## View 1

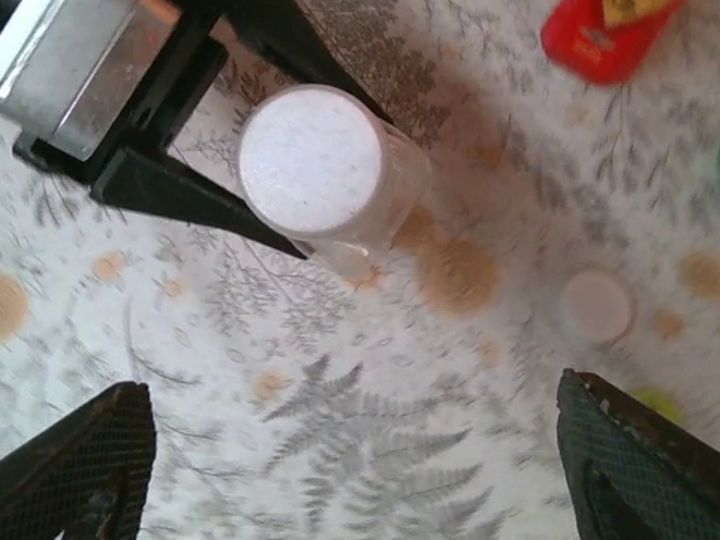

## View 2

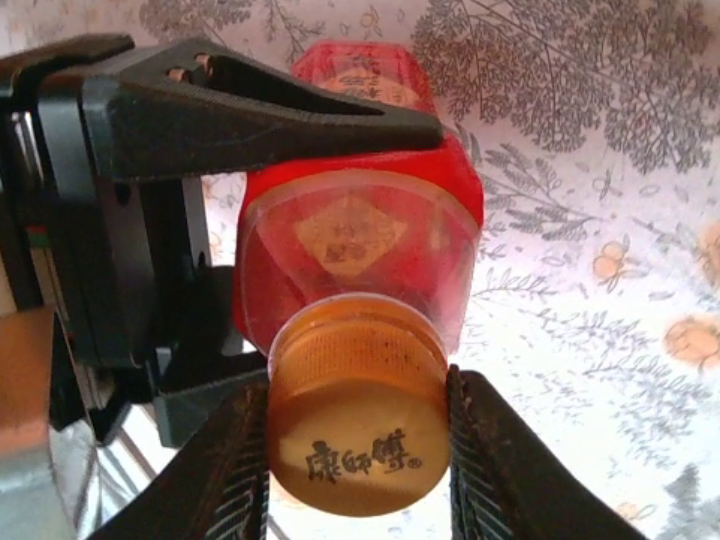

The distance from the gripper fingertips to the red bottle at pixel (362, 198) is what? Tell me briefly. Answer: It's 1.6 inches.
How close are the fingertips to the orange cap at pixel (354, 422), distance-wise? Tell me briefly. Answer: My estimate: 0.5 inches.
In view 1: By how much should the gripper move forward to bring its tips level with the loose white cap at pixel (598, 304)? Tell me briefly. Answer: 7.5 inches forward.
